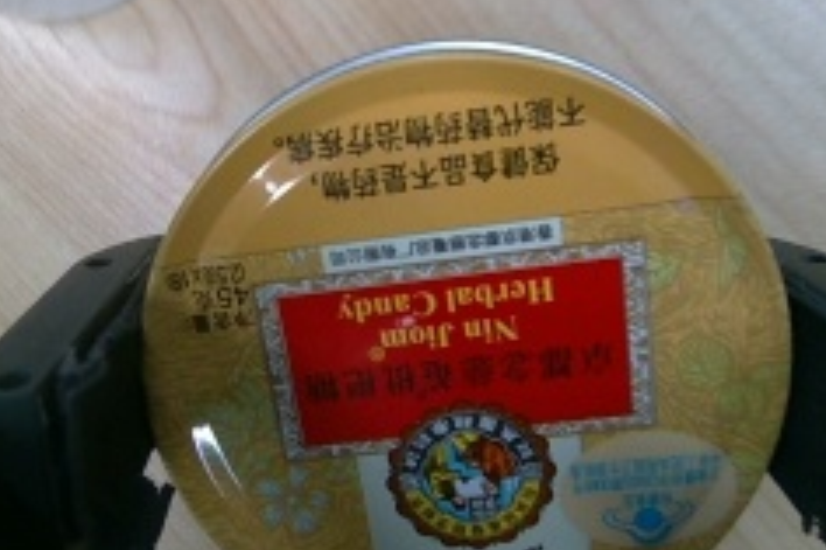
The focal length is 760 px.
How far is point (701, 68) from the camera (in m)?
0.120
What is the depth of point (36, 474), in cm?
6.2
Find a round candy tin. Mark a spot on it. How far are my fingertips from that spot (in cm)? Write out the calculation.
Where the fingertips would meet: pixel (440, 268), depth ≈ 11.2 cm
Round candy tin: pixel (467, 320), depth ≈ 6.9 cm
Ahead = object depth - fingertip depth = 6.9 - 11.2 = -4.3 cm
Right of the fingertips ≈ -0.1 cm
Down from the fingertips ≈ 0.2 cm
Total distance = √(ahead² + right² + down²) = √((-4.3)² + (-0.1)² + 0.2²) = 4.3 cm
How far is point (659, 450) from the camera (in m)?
0.071
